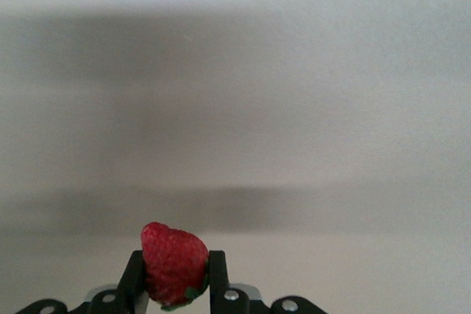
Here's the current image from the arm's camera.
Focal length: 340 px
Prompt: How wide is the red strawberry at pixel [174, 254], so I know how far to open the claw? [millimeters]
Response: around 25 mm

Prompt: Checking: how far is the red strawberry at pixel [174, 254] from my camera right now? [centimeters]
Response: around 13.5 cm

